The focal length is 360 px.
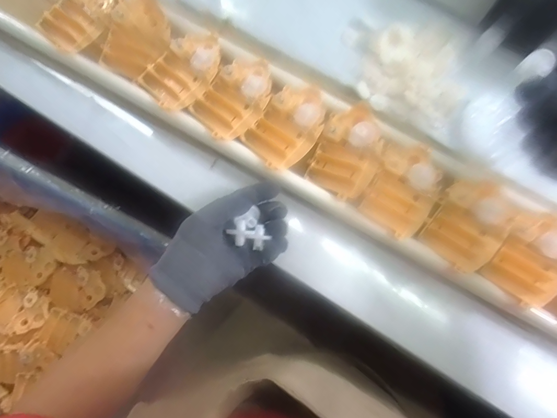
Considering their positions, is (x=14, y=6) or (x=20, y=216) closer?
(x=14, y=6)

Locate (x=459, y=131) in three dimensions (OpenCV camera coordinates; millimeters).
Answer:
(216, -93, 425)

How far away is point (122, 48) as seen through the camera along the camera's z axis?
1.404ft

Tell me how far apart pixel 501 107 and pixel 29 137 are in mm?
866

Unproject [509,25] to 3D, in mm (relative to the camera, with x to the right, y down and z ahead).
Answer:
(288, -229, 442)

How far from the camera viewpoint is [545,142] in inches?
12.70

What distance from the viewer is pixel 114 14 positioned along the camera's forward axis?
16.30 inches

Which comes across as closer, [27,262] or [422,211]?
[422,211]

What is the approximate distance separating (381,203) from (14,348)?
0.584m

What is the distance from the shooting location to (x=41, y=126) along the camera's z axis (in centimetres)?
73.9

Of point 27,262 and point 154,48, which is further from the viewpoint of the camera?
point 27,262

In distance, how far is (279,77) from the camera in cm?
41.0

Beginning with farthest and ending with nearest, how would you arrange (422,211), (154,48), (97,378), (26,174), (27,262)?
(27,262), (26,174), (154,48), (422,211), (97,378)

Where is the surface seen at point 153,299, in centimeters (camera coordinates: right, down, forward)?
(-11.1, 8.0, 31.7)

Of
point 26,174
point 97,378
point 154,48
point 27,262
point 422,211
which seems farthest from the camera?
point 27,262

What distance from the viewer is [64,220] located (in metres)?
0.629

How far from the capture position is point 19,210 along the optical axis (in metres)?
0.675

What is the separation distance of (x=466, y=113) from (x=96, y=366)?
0.476m

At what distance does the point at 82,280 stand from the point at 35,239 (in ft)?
0.434

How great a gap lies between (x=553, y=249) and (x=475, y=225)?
7.7cm

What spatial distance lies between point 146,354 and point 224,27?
39.8 centimetres

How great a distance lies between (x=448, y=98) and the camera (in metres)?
0.432

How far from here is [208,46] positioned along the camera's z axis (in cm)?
41.4
